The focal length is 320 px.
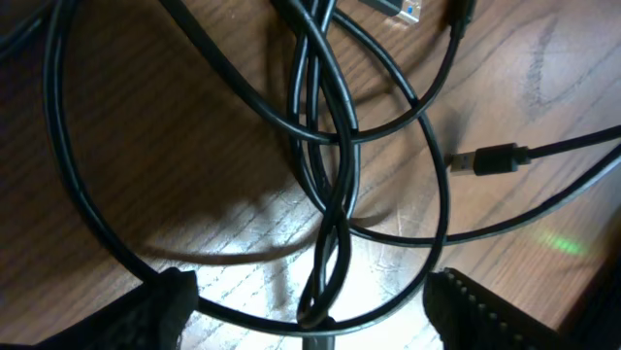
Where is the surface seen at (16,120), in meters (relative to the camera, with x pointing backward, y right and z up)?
(-0.093, -0.088, 0.016)

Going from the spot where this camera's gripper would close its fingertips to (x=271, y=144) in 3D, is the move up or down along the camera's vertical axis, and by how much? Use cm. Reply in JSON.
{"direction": "up", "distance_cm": 4.6}

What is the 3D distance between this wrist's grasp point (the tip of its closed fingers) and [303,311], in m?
0.019

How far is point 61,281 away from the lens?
10.3cm

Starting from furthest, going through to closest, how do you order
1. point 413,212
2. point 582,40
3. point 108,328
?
point 582,40
point 413,212
point 108,328

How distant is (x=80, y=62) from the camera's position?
0.317 feet

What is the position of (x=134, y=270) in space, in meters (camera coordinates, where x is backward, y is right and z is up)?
(-0.095, -0.054, -0.029)

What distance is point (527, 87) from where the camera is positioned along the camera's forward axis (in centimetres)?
18.2

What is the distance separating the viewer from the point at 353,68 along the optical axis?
0.135 metres

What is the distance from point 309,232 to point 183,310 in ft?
0.191

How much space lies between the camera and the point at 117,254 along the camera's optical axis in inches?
3.71

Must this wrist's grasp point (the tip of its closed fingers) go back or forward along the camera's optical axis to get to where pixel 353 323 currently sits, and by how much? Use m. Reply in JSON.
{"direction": "forward", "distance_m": 0.025}

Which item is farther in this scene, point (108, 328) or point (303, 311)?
point (303, 311)

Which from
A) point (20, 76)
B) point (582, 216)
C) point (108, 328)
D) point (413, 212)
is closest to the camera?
point (108, 328)

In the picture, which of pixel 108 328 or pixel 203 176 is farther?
pixel 203 176

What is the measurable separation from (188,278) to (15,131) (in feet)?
0.222

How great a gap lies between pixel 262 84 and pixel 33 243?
0.301ft

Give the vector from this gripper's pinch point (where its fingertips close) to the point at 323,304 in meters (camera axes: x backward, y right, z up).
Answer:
(-0.006, 0.004, -0.008)

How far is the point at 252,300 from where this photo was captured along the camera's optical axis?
131 mm

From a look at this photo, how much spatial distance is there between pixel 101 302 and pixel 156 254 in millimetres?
24

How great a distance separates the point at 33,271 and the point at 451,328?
12.9 centimetres

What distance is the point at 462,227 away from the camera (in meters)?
0.177

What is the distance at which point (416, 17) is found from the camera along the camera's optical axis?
0.143 metres

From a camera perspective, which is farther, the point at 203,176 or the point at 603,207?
the point at 603,207

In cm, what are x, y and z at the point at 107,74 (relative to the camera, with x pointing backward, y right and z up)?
(-10.0, -6.6, 3.2)

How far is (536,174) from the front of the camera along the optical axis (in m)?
0.197

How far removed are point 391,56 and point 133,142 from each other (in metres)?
0.111
